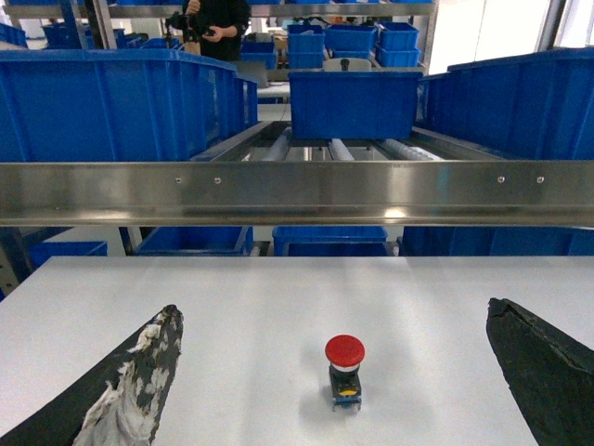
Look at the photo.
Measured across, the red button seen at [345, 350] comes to 37 millimeters.
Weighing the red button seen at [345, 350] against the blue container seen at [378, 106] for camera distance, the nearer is the red button.
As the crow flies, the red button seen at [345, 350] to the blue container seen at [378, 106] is 768 millimeters.
